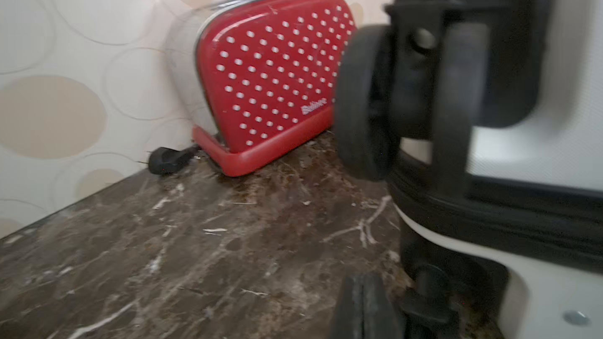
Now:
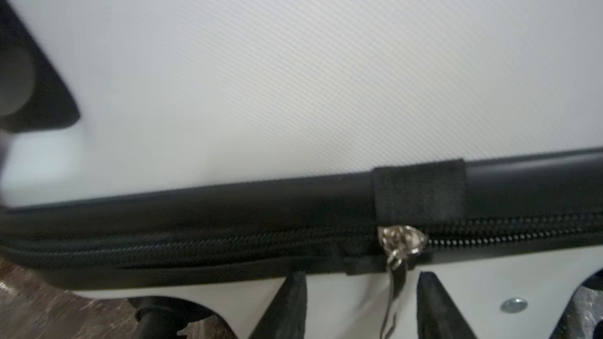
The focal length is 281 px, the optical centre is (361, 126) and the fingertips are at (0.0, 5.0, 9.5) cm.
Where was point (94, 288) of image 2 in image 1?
[442, 233]
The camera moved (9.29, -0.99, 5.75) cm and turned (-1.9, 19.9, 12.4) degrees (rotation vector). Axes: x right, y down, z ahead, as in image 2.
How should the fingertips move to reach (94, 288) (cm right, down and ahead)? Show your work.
In image 1: (442, 233)
Lens distortion: small
With the camera's turn undone = (442, 233) rotated by (1.9, -19.9, -12.4) degrees = (361, 209)
Shift in x = 361 - 94 = 267 px
Pixels from centre = 361 - 361 = 0 px
Depth = (focal length * move right - pixels from centre * move ahead) / shift = (281 * 9.29 - 0 * 5.75) / 267 = (2610.49 - 0) / 267 = 2610.49 / 267 = 9.8 cm
Right of the camera ~ -9.3 cm
Down from the camera ~ 5.3 cm
From the fingertips = (right, down, depth) - fingertips = (-9.3, 5.3, 9.8) - (0.0, 5.0, 9.5) = (-9.3, 0.3, 0.3) cm
Is that point where the fingertips would close? no
